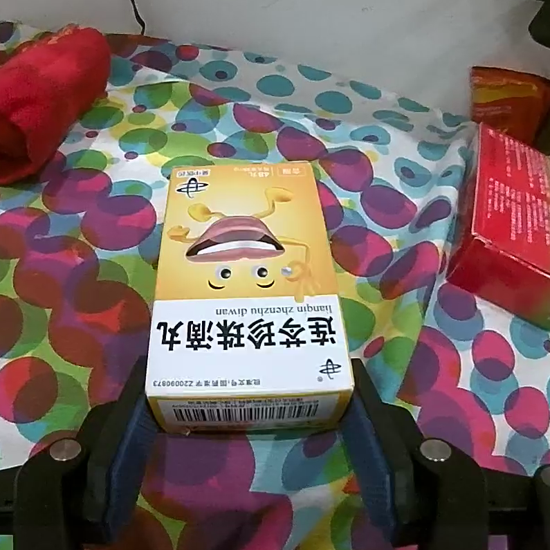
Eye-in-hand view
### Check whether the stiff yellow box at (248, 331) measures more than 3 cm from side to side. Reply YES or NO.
YES

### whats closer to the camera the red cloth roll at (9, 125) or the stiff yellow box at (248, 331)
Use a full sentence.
Of the red cloth roll at (9, 125) and the stiff yellow box at (248, 331), the one in front from the camera's view is the stiff yellow box.

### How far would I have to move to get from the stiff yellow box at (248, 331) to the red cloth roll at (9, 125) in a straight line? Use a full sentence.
A string stretched from the stiff yellow box at (248, 331) to the red cloth roll at (9, 125) would measure 13.0 cm.

